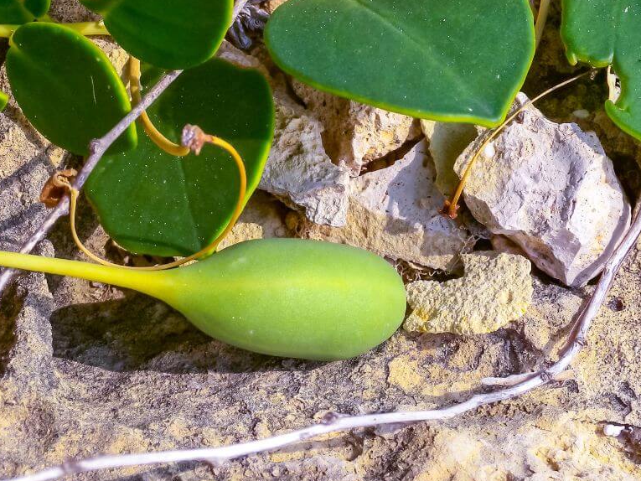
| the light green fruit skin length estimate (cm) | 3.7 |
| the pale rock at (550,195) width (cm) | 2.7 |
| the light green fruit skin real width (cm) | 1.8 |
